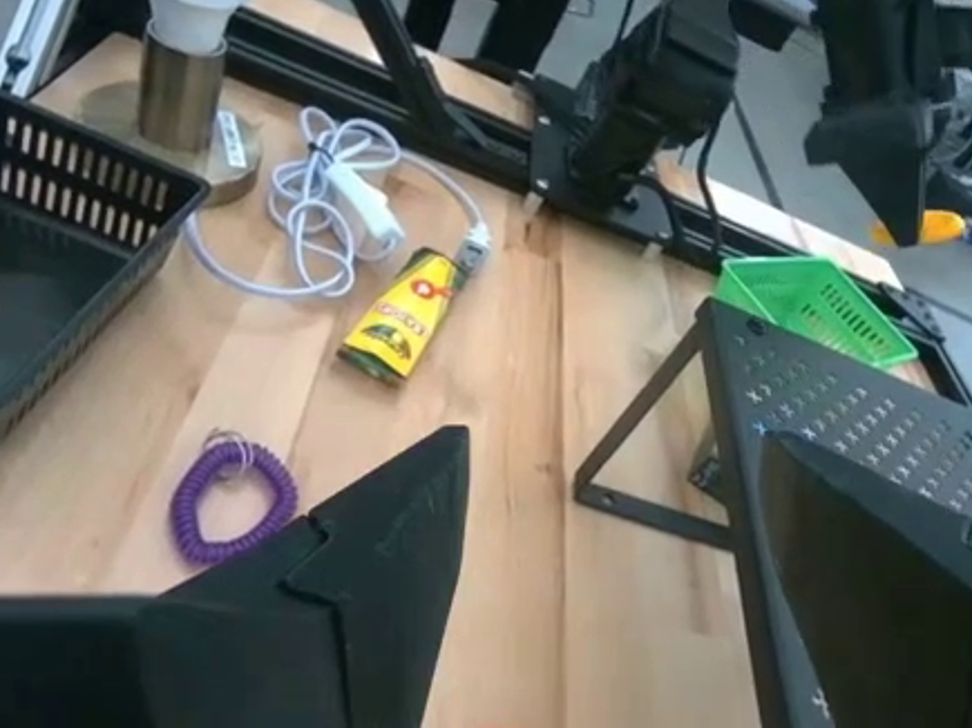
- Quick one: is the black slotted plastic tray at column 18, row 215 leftward of the tool tip?
- yes
- Quick check: fingertips to the black slotted plastic tray at column 18, row 215, along the approach axis, how far? Reply in plain English.
- That'd be 25.1 cm.
